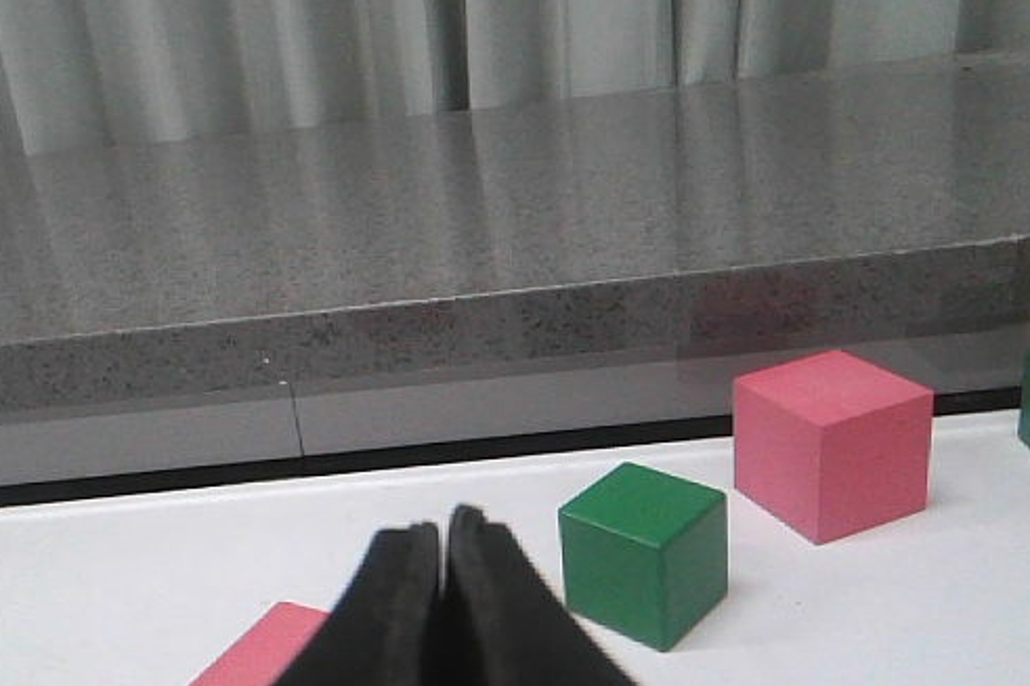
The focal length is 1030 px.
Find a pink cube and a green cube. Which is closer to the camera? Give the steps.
Pink cube: pixel (831, 431), depth ~ 43.7 cm
Green cube: pixel (645, 531), depth ~ 39.4 cm
Depths: 39.4 < 43.7
Answer: green cube
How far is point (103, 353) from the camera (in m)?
0.542
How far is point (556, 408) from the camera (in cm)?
56.3
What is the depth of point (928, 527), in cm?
45.9
